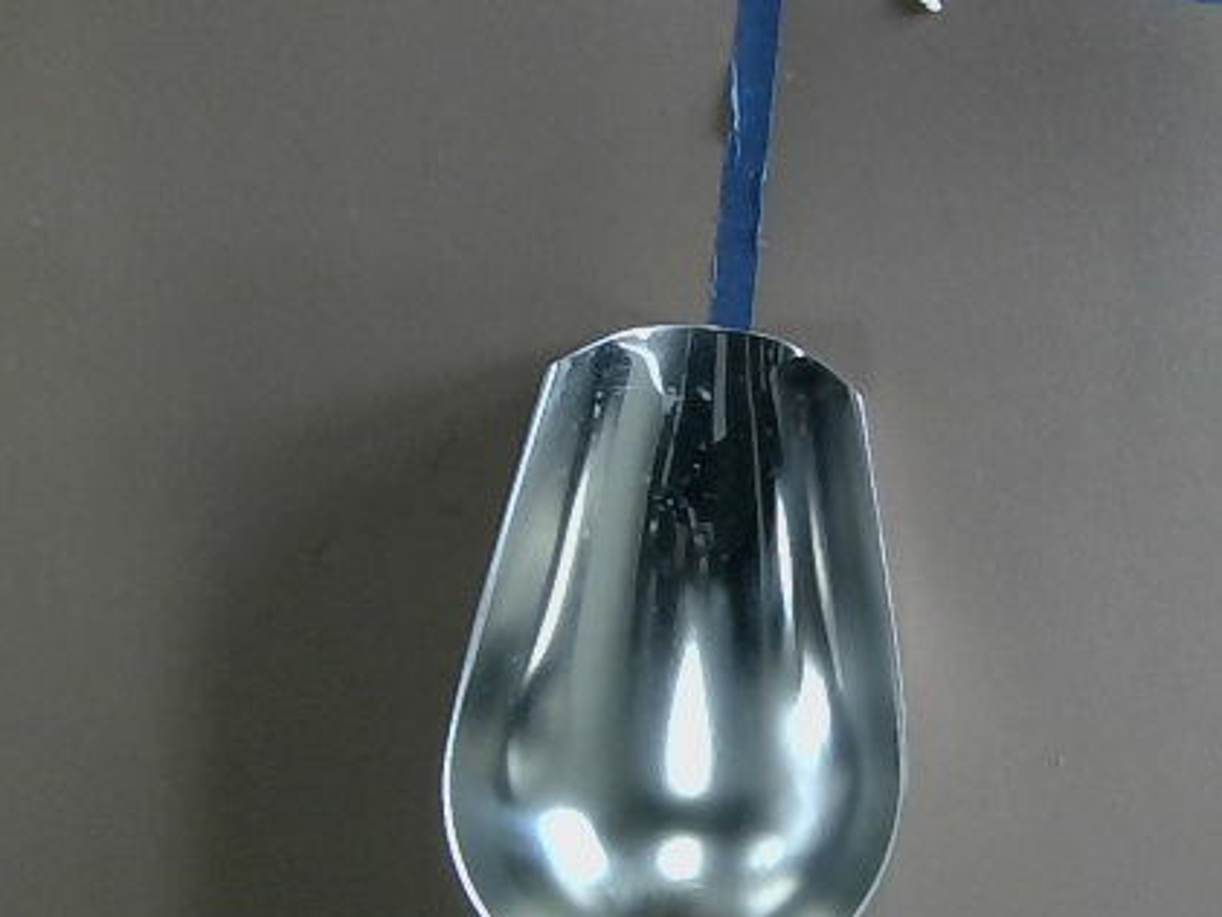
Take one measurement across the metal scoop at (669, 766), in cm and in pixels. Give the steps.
Real size: about 9.8 cm
Edges: (445, 766), (901, 766)
Apparent size = 901 - 445 = 456 px
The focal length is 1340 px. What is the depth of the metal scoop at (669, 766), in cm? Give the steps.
Depth = focal length * real size / apparent size = 1340 * 9.8 / 456 = 28.8 cm
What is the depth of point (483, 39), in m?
0.309
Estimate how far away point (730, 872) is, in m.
0.294
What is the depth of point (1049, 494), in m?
0.321
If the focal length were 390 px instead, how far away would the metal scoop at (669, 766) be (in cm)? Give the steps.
Depth = focal length * real size / apparent size = 390 * 9.8 / 456 = 8.4 cm
